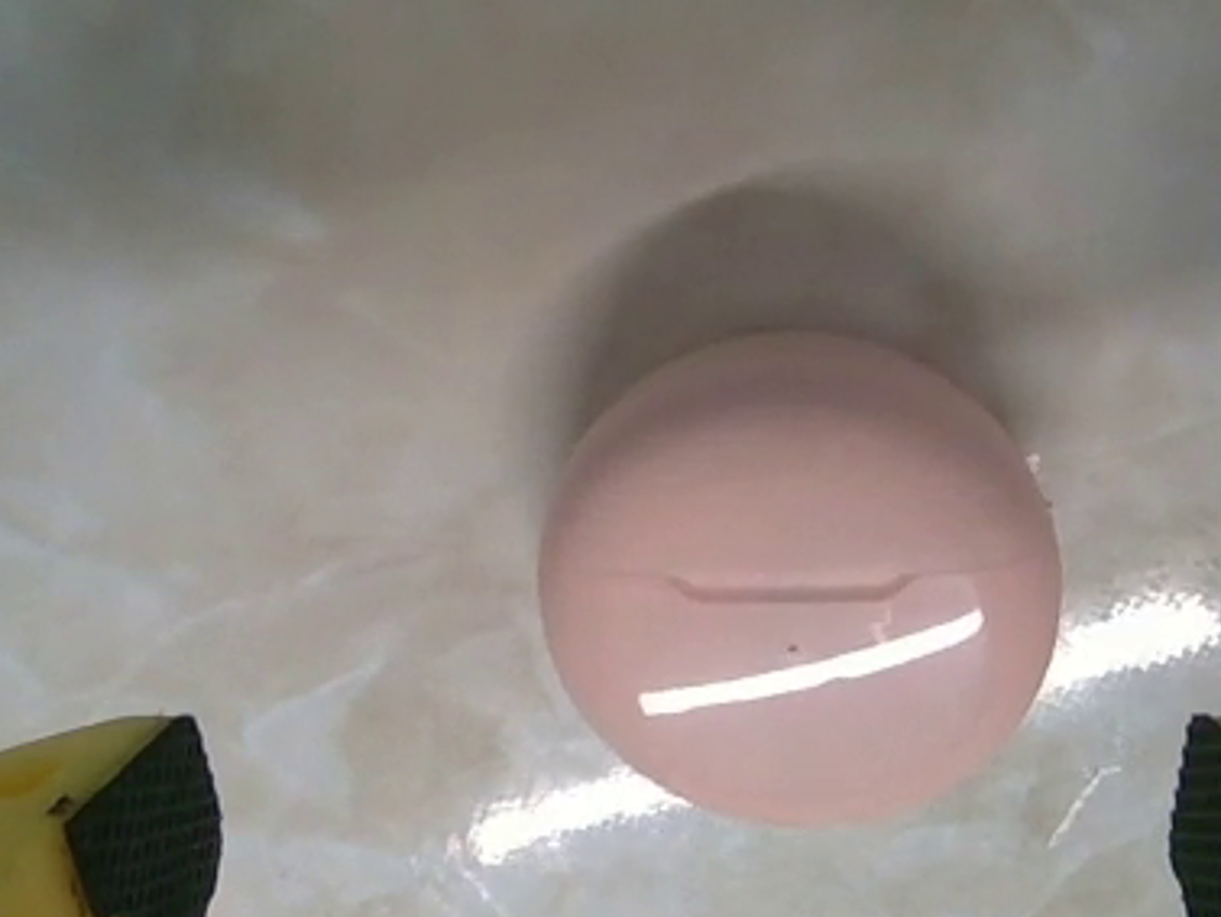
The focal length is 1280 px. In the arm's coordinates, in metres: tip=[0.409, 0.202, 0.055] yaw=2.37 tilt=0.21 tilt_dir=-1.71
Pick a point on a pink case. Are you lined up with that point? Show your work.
Pink case: at (801, 578)
Spot straight below the gripper: (727, 626)
Offset right in the image ≈ 0.006 m
Offset up in the image ≈ 0.005 m
Image right, in the arm's axes = (cos(yaw), sin(yaw)) = (cos(2.37), sin(2.37)) = (-0.717, 0.697)
Image up, in the arm's axes = (-sin(yaw), cos(yaw)) = (-0.697, -0.717)
Move = offset right × image right + offset up × image up = 0.006 × (-0.717, 0.697) + 0.005 × (-0.697, -0.717) = (-0.008, 0.001) m
Goal = tip + move = (0.409, 0.202) + (-0.008, 0.001) = (0.401, 0.203) m
Distance to move = √((-0.008)² + 0.001²) = 0.008 m
Lined up (within 0.02 m)? 0.008 < 0.02, so yes
